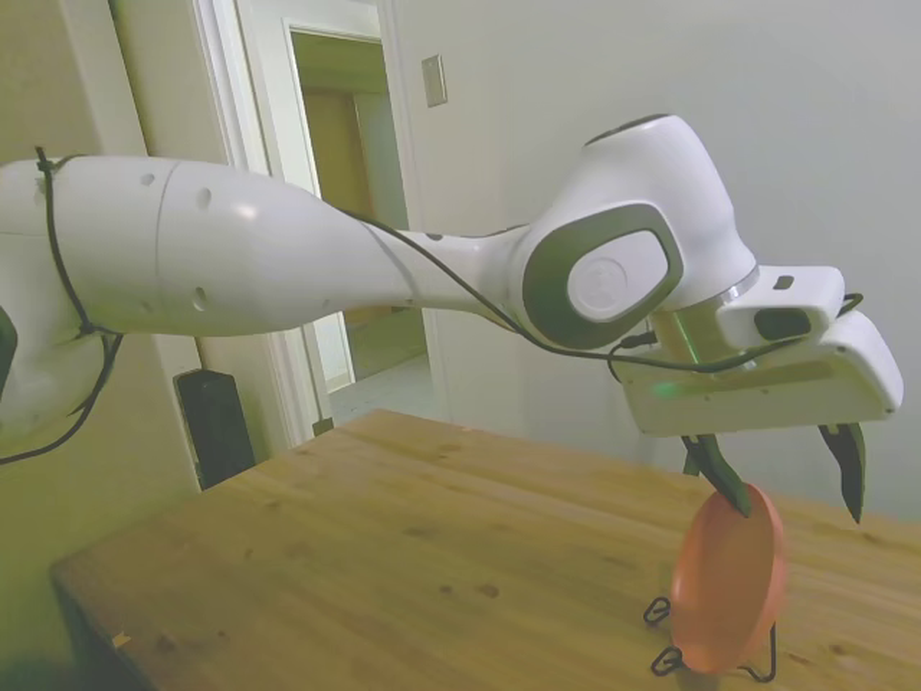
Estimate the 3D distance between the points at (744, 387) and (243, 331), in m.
0.363
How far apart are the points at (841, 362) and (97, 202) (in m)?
0.465
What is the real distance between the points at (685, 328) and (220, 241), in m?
0.314
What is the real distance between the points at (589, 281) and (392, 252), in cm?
16.6
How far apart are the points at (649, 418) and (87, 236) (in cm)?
43.7
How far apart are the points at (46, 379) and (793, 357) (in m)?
0.484
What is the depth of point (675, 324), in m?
0.411
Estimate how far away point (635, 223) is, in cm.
36.0
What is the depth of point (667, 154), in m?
0.373
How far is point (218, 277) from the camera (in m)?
0.319
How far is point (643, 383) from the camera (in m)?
0.488
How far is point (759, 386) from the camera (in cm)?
42.4
